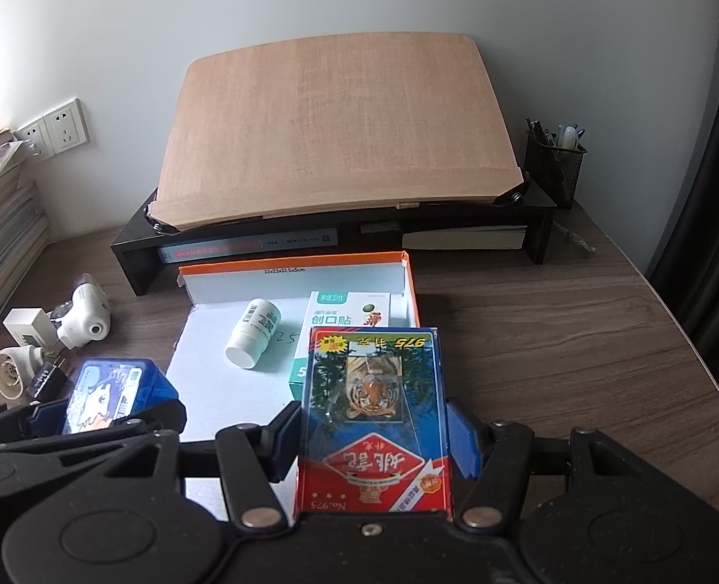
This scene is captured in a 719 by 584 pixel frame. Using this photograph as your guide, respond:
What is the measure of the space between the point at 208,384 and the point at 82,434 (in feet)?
0.646

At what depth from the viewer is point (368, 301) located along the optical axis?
1.033ft

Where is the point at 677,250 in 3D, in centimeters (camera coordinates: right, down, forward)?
(63.7, -9.9, 56.0)

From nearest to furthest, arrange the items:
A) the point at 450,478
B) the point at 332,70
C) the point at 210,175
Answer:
the point at 450,478, the point at 210,175, the point at 332,70

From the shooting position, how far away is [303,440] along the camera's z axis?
122 millimetres

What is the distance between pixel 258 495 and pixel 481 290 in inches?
13.37

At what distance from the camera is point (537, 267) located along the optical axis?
0.391 meters

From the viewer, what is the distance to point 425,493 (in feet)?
0.358

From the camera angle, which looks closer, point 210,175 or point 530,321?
point 530,321

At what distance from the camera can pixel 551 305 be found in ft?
1.133

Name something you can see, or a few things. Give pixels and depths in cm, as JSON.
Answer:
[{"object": "tabletop", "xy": [547, 348], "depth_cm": 30.5}]

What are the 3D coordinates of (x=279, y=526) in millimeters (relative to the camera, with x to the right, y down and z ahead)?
(-13, 38, 52)

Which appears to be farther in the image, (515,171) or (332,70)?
(332,70)

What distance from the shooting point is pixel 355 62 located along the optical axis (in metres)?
0.397

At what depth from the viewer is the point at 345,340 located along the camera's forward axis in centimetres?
14.9

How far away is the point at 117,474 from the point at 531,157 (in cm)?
57.6

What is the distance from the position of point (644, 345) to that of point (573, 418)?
13.1 centimetres

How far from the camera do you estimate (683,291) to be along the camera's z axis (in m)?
0.581
